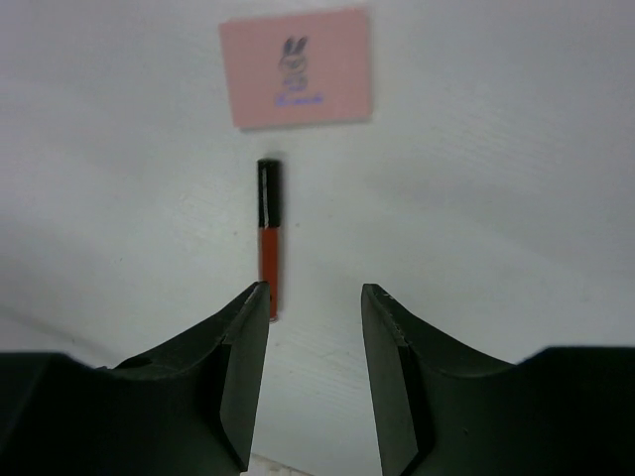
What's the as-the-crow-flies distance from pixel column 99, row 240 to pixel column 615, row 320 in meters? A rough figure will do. 0.33 metres
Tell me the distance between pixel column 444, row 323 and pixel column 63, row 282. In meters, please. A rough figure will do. 0.26 metres
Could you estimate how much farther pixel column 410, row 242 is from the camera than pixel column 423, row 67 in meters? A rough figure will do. 0.03 metres
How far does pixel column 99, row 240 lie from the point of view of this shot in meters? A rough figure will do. 0.25 metres
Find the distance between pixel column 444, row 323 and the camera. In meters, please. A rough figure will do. 0.25 metres
